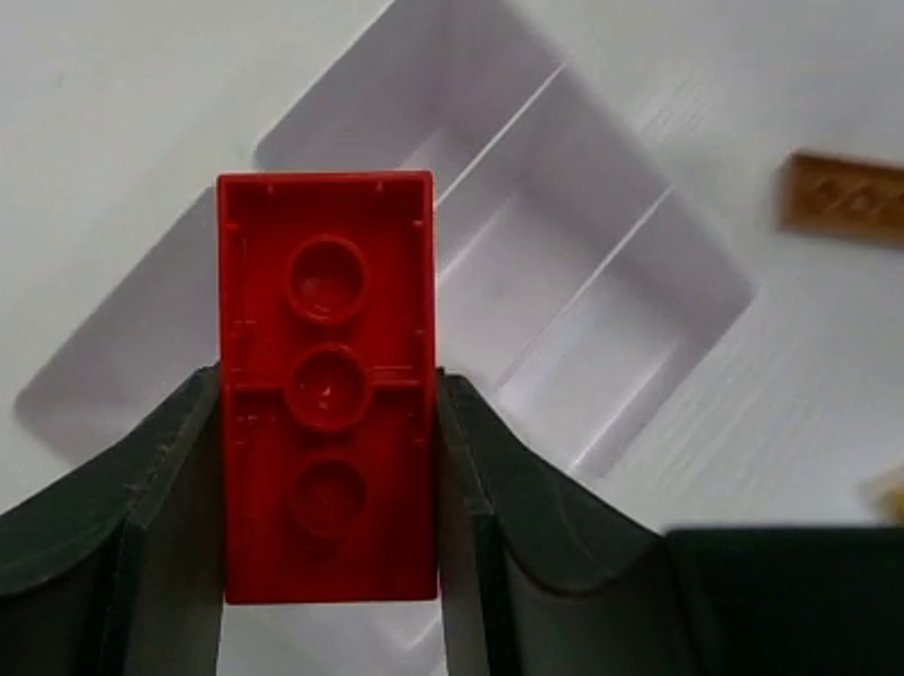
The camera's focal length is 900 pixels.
### A crop window starts centred on the image; to move it farther from the brown plastic brick near <834, 196>, should it slide left or right?
A. left
B. right
A

### Which direction would be a mistaken instruction for sliding from the narrow red lego near <329, 358> over to the brown plastic brick near <834, 196> in this image, left or right?
A. left
B. right
A

### If a depth cutoff kept only the closer of the brown plastic brick near <834, 196> and the narrow red lego near <329, 358>, would the brown plastic brick near <834, 196> be cut out?
A. yes
B. no
A

### Imagine walking toward the camera from a point far beyond both objects along its line of sight. Which would you reach second, the brown plastic brick near <834, 196> or the narrow red lego near <329, 358>?
A. the narrow red lego
B. the brown plastic brick
A

